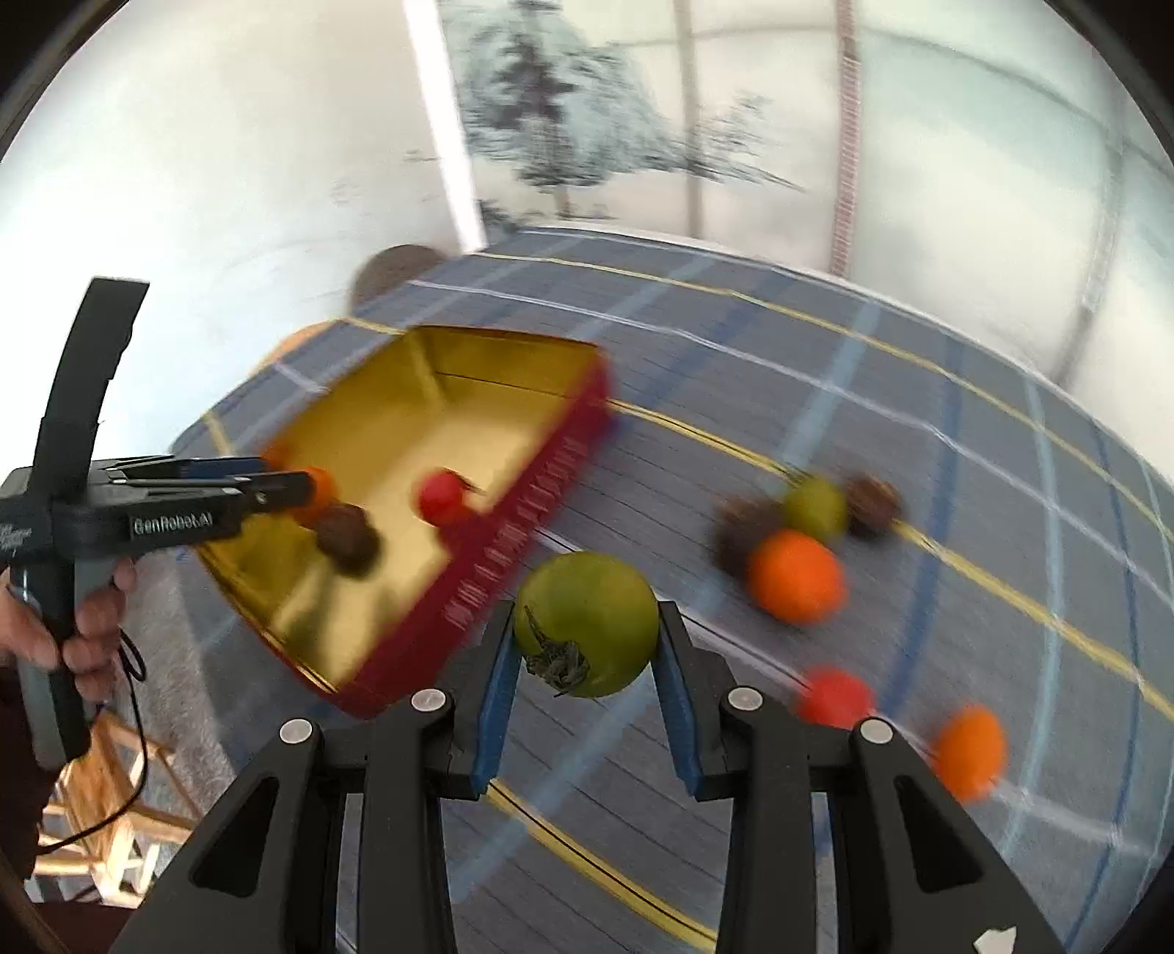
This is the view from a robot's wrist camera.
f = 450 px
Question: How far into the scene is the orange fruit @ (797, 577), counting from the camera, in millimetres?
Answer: 167 millimetres

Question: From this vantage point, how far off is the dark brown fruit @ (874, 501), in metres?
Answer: 0.196 metres

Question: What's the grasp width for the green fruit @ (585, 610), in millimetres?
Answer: 34 millimetres

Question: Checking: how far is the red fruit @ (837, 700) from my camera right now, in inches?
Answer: 5.3 inches

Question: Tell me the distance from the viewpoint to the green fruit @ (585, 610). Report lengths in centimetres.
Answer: 9.7 centimetres

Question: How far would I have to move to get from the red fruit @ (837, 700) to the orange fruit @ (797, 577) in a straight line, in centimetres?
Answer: 5.3 centimetres

